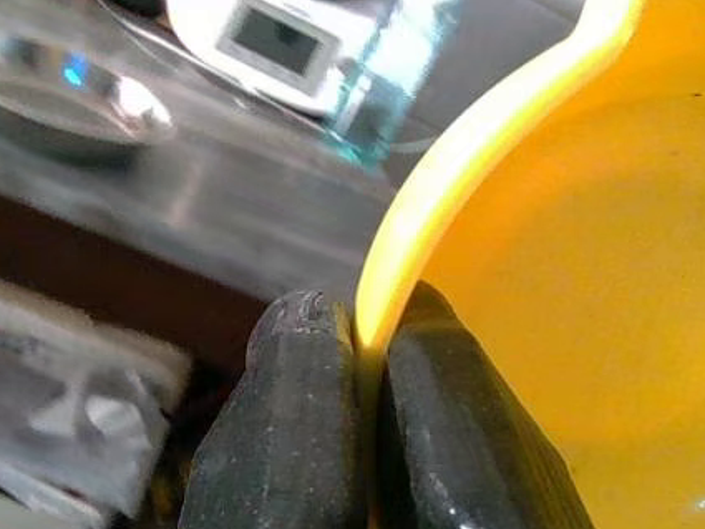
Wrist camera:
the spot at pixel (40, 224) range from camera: 369 mm
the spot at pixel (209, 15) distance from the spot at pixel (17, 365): 516 mm
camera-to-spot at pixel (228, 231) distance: 422 mm
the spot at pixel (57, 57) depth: 462 mm
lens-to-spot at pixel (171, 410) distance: 964 mm
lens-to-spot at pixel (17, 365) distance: 849 mm
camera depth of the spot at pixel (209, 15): 727 mm
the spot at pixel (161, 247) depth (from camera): 381 mm
